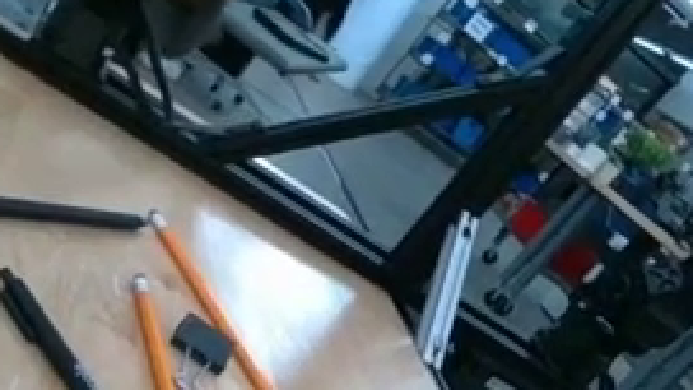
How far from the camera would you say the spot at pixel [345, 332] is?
23.5 inches
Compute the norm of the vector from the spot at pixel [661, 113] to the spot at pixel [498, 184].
162.4 inches
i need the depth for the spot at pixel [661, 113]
179.5 inches
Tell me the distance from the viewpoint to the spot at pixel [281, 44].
41.6 inches
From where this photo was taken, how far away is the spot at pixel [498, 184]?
28.8 inches
